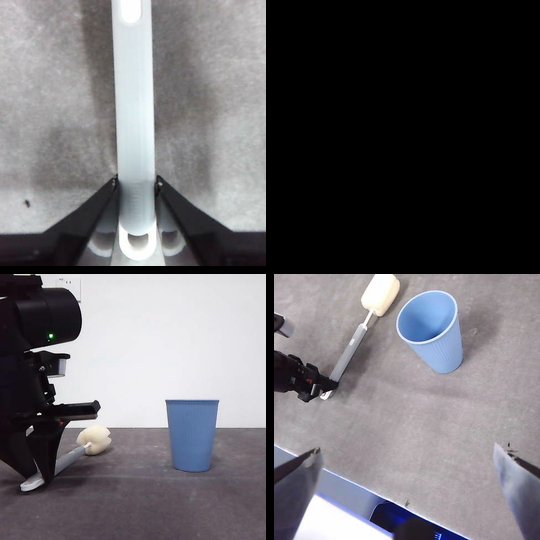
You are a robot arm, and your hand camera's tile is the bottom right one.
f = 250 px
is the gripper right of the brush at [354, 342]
yes
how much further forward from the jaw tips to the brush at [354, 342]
Around 38.8 cm forward.
